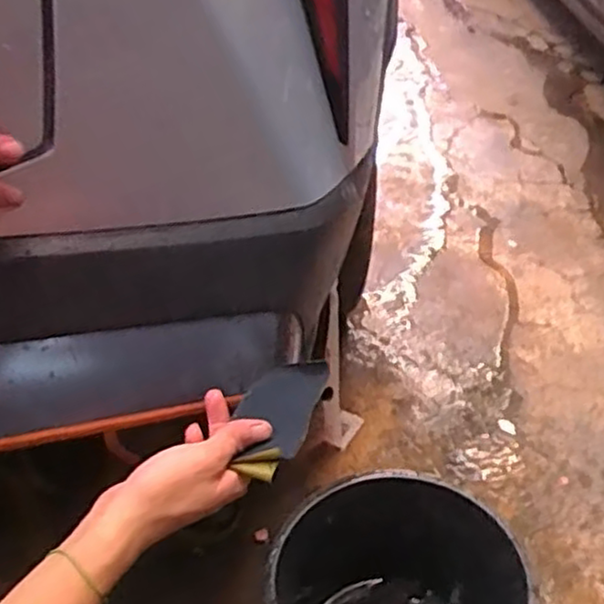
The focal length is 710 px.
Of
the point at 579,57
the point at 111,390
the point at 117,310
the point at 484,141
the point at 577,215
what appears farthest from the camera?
the point at 579,57

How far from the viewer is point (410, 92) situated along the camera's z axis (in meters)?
2.023

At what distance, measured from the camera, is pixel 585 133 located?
180.3 cm

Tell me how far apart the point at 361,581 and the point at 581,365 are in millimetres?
581

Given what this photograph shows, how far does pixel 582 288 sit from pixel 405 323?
0.367m

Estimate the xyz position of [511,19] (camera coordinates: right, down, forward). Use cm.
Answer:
(70.5, -94.5, 242.2)

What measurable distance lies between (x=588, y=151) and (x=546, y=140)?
0.113 meters

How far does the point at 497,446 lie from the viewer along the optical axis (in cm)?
106.9

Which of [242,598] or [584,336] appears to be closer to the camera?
[242,598]

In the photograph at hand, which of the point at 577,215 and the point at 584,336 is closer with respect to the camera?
the point at 584,336

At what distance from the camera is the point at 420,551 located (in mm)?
849

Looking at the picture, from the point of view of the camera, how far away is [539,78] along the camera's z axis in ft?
6.851

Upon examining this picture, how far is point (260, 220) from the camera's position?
23.69 inches

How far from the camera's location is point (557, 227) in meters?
1.511

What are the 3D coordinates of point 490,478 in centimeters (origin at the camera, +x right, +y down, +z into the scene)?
(27.9, 26.1, 102.1)

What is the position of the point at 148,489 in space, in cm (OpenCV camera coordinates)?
(-9.9, 12.1, 45.3)

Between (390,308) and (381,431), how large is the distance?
307 millimetres

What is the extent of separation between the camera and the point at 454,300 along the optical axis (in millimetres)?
1340

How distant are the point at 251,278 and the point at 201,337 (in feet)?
0.598

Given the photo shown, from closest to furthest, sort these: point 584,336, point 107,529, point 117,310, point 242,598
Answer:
1. point 107,529
2. point 117,310
3. point 242,598
4. point 584,336

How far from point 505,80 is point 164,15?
1726 mm

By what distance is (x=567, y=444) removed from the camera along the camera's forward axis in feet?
3.521

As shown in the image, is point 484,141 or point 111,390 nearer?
point 111,390
